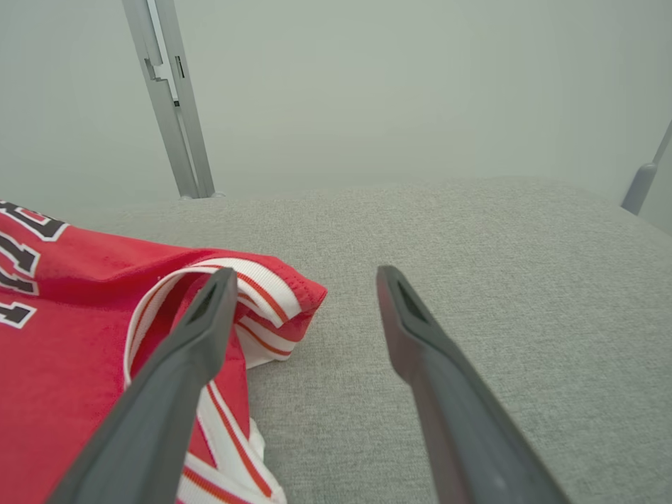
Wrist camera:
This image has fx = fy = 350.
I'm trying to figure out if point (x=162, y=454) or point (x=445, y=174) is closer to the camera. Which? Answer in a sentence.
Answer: Measured from the camera, the closer of point (x=162, y=454) and point (x=445, y=174) is point (x=162, y=454).
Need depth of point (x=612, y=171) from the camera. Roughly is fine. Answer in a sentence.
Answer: Along the camera's viewing axis, point (x=612, y=171) is 82cm out.
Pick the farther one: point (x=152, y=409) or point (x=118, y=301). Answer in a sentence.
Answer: Of point (x=152, y=409) and point (x=118, y=301), the one with the larger depth is point (x=118, y=301).
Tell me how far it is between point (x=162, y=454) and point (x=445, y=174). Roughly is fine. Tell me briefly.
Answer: Straight-line distance, point (x=162, y=454) to point (x=445, y=174): 79cm.
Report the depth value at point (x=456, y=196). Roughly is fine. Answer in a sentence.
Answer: The depth of point (x=456, y=196) is 41cm.
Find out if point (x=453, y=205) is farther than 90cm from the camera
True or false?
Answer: false
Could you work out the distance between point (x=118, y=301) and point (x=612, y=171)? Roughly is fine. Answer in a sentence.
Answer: The estimated distance from point (x=612, y=171) to point (x=118, y=301) is 99cm.
